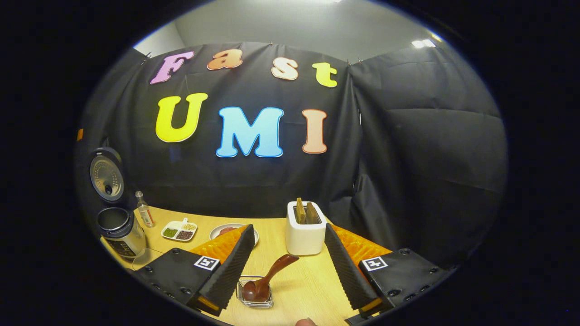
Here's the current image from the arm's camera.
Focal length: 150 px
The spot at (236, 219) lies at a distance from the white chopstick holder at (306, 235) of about 41 centimeters.
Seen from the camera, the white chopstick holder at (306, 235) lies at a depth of 39 centimeters.
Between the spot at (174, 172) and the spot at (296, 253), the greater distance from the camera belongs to the spot at (174, 172).
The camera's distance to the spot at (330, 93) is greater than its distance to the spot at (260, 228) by 27 centimeters.
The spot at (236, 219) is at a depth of 65 centimeters.
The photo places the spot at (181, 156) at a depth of 63 centimeters.
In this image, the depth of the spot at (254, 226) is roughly 61 centimeters.
